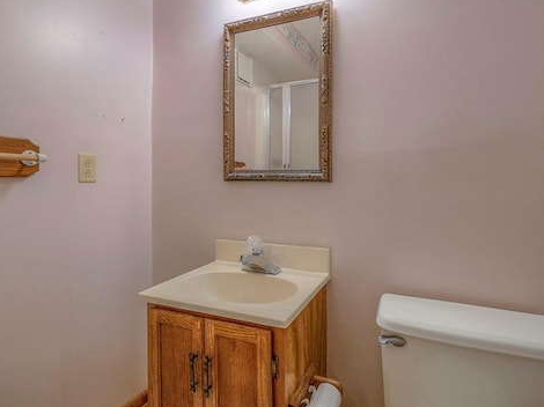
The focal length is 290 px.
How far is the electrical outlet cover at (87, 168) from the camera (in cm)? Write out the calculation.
Edges: (87, 153), (87, 183)
Physical size: about 12.1 cm
Size in the image = 183 - 153 = 30 px
Distance = focal length * physical size / size in the image = 290 * 12.1 / 30 = 117.0 cm
